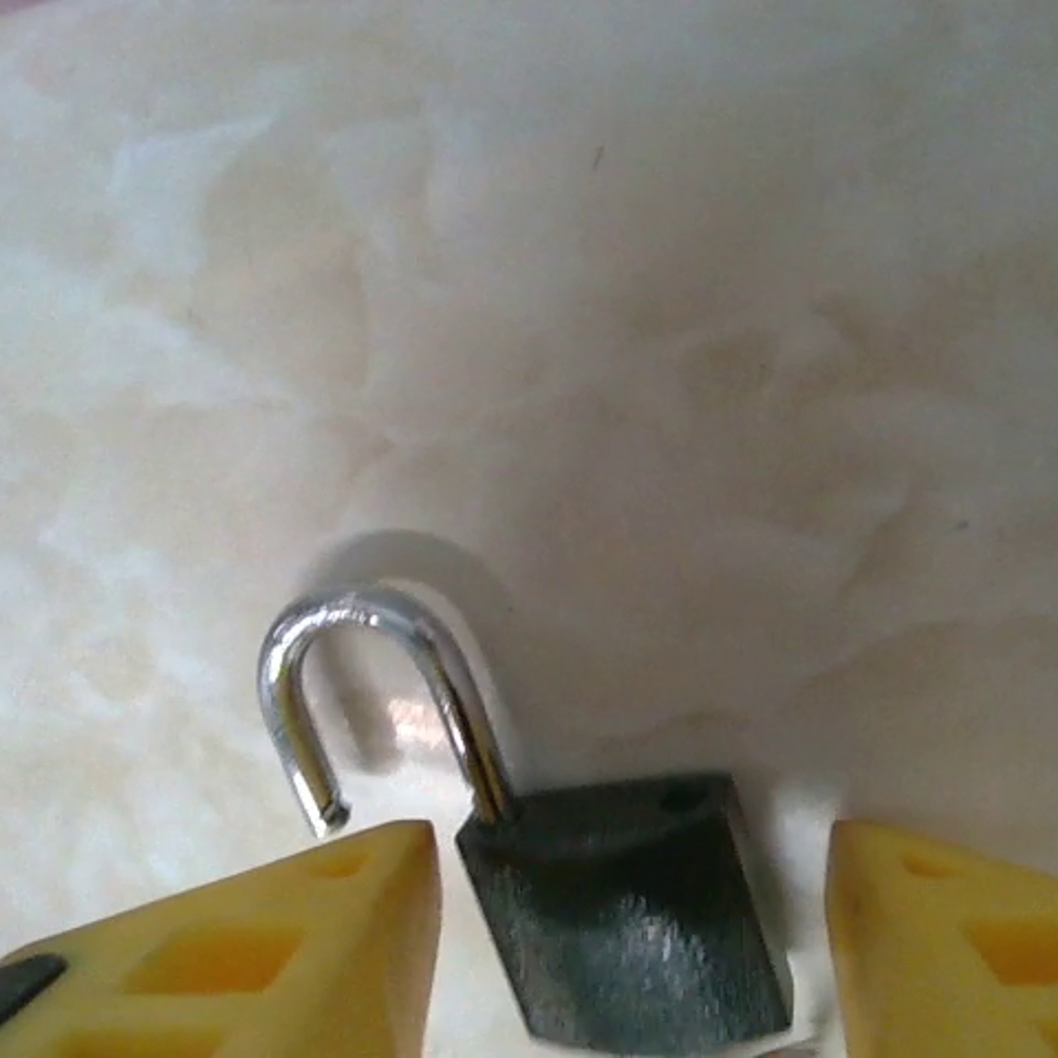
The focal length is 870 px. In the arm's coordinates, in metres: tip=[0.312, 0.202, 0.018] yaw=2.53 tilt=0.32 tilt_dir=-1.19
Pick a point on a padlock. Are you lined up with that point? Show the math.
Padlock: pixel (613, 887)
Going straight down, the gripper lands at: (632, 865)
Gap right in the picture ≈ -0.001 m
Gap up in the picture ≈ -0.001 m
Picture right, in the arm's axes = (cos(yaw), sin(yaw)) = (cos(2.53), sin(2.53)) = (-0.819, 0.574)
Picture up, in the arm's axes = (-sin(yaw), cos(yaw)) = (-0.574, -0.819)
Move = gap right × picture right + gap up × picture up = -0.001 × (-0.819, 0.574) + (-0.001) × (-0.574, -0.819) = (0.001, 0.000) m
Target = tip + move = (0.312, 0.202) + (0.001, 0.000) = (0.313, 0.202) m
Distance to move = √(0.001² + 0.000²) = 0.001 m
Lined up (within 0.02 m)? 0.001 < 0.02, so yes
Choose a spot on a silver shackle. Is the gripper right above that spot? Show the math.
Silver shackle: pixel (373, 607)
Going straight down, the gripper lands at: (632, 865)
Gap right in the picture ≈ -0.031 m
Gap up in the picture ≈ 0.025 m
Picture right, in the arm's axes = (cos(yaw), sin(yaw)) = (cos(2.53), sin(2.53)) = (-0.819, 0.574)
Picture up, in the arm's axes = (-sin(yaw), cos(yaw)) = (-0.574, -0.819)
Move = gap right × picture right + gap up × picture up = -0.031 × (-0.819, 0.574) + 0.025 × (-0.574, -0.819) = (0.011, -0.038) m
Target = tip + move = (0.312, 0.202) + (0.011, -0.038) = (0.323, 0.164) m
Distance to move = √(0.011² + (-0.038)²) = 0.040 m
Lined up (within 0.02 m)? 0.040 ≥ 0.02, so no
